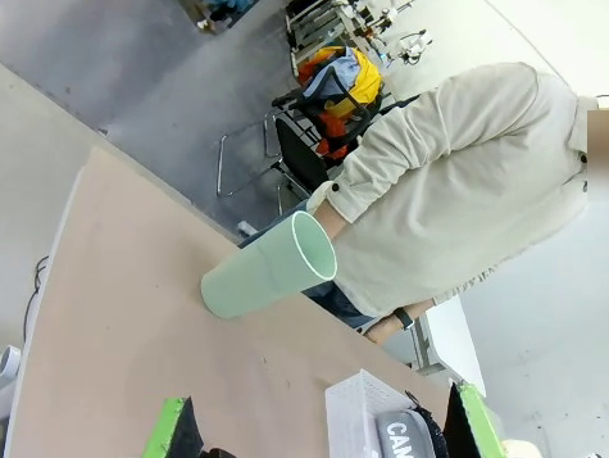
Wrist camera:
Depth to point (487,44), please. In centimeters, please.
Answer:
455.4
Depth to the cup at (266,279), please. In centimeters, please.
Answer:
52.6
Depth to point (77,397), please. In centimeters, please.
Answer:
36.2
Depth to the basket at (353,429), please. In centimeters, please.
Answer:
63.5
